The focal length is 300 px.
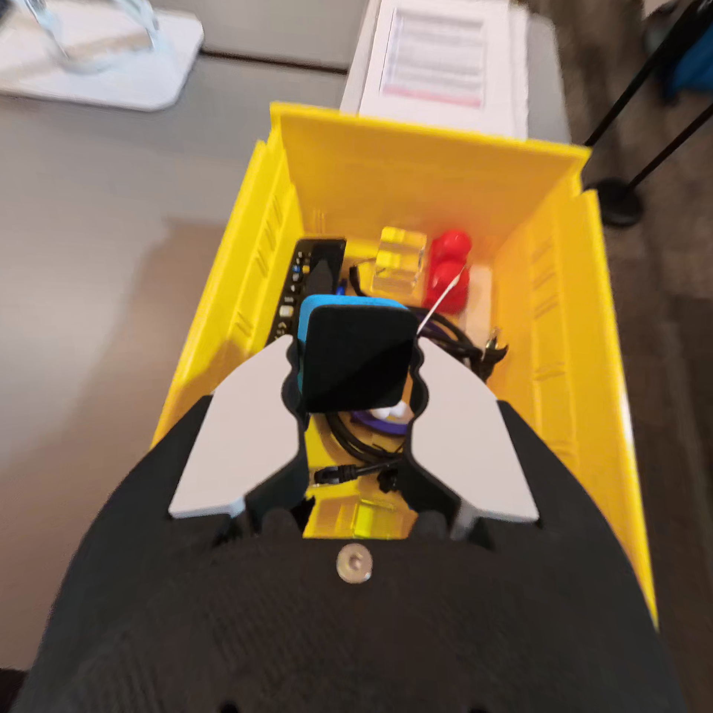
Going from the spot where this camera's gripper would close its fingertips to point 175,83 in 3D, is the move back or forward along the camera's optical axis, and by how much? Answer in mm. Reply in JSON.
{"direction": "forward", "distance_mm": 194}

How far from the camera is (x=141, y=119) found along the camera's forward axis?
0.33m

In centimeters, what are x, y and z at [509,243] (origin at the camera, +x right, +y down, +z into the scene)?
(13.4, -10.0, 26.2)

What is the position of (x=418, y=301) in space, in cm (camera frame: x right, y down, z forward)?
(5.6, -4.9, 26.9)

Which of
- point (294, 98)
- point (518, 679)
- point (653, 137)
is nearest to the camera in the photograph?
point (518, 679)

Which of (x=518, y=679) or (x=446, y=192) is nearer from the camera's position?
(x=518, y=679)

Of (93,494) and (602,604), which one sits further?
(93,494)

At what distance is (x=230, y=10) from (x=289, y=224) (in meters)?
0.40

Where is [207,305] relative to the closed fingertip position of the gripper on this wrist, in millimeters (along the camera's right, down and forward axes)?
(-75, -19, 6)

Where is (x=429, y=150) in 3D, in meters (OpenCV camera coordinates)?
(0.051, -0.143, 0.208)

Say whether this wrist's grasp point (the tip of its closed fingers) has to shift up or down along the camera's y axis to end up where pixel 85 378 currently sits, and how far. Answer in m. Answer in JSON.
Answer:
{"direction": "down", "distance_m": 0.024}

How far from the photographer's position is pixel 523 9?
0.42 meters

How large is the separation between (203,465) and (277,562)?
32mm

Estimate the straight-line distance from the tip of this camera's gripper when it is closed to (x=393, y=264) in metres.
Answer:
0.12

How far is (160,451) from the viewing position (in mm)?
74

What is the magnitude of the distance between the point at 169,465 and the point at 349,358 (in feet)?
0.25

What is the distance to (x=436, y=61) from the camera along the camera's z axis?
1.242 feet

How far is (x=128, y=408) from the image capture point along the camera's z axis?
23.1 cm

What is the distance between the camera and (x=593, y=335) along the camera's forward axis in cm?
16.4

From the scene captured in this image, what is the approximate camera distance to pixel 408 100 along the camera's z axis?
1.164ft

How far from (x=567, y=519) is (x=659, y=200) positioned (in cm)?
190.6

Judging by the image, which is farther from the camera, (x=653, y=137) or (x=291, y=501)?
(x=653, y=137)

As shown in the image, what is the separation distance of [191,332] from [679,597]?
1392mm

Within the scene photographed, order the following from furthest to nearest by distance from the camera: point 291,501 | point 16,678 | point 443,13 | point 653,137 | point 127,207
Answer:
point 653,137, point 443,13, point 127,207, point 16,678, point 291,501

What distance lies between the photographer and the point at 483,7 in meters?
0.42

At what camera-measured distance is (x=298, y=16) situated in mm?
396

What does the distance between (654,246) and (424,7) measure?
4.521ft
